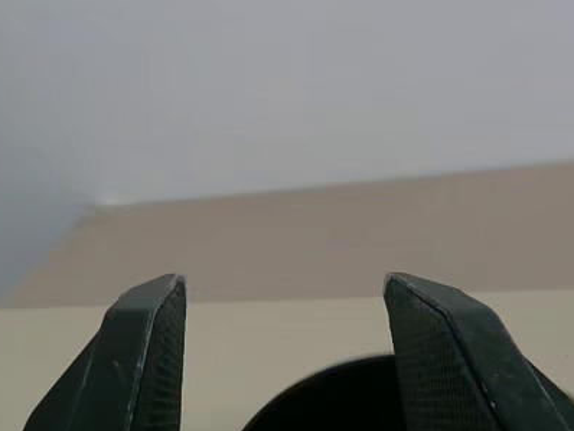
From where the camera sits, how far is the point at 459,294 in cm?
8.5

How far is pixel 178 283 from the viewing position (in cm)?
9.6

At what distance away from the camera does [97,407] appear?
61mm

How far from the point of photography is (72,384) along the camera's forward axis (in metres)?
0.065

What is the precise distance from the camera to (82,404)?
62 mm

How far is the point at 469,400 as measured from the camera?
67mm

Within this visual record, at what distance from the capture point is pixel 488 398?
0.064m

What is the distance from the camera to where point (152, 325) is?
2.88 inches

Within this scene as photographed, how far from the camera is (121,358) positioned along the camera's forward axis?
0.067 m

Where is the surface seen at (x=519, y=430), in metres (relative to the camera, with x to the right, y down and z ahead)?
(0.024, 0.022, 0.060)
